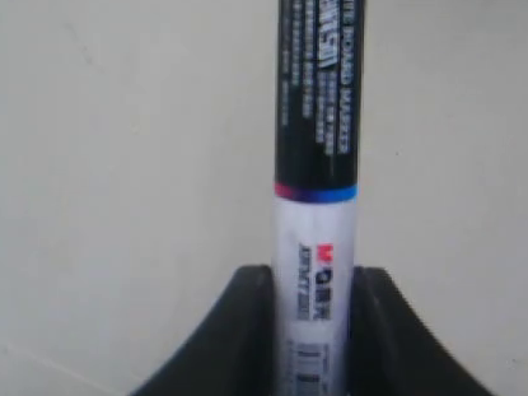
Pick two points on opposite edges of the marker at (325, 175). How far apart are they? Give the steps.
Physical size ≈ 1.3 cm
Endpoints: (275, 174), (358, 176)
Apparent size = √((358 − 275)² + (176 − 174)²) = 83 px
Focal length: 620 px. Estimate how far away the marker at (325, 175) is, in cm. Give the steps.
Depth = focal length × physical size ÷ apparent size = 620 × 1.3 ÷ 83 = 9.7 cm
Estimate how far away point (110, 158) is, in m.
0.281
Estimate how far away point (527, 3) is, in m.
0.188
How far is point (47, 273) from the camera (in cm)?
35.5
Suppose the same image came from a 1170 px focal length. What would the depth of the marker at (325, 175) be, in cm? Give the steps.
Depth = focal length × physical size ÷ apparent size = 1170 × 1.3 ÷ 83 = 18.3 cm
